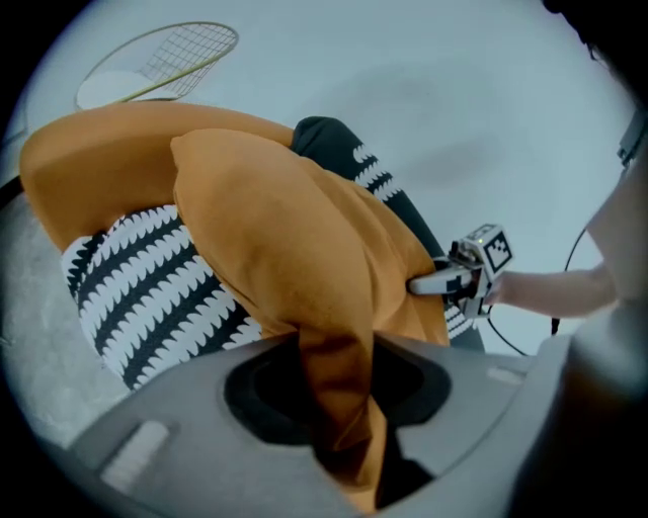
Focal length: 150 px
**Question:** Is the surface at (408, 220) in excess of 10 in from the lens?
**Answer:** Yes.

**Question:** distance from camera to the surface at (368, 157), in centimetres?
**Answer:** That's 38.6 cm.

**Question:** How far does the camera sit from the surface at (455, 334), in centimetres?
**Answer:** The surface at (455, 334) sits about 49.7 cm away.

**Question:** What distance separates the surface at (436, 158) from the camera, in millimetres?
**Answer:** Around 348 mm.

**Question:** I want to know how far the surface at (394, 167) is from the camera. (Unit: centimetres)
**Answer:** I'd estimate 41.1 cm.

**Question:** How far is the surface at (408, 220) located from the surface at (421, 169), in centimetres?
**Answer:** It comes to 16.6 cm.

